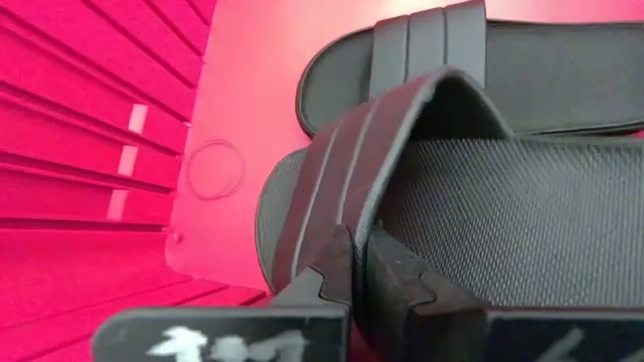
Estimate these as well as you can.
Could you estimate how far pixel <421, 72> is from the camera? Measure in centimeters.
About 20.8 cm.
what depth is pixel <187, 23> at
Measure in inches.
About 11.1 in.
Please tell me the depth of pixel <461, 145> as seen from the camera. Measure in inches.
About 5.6 in.
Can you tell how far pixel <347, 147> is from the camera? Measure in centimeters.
About 13.2 cm.
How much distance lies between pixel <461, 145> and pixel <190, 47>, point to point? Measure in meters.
About 0.256 m.
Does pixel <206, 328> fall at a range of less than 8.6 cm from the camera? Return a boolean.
True
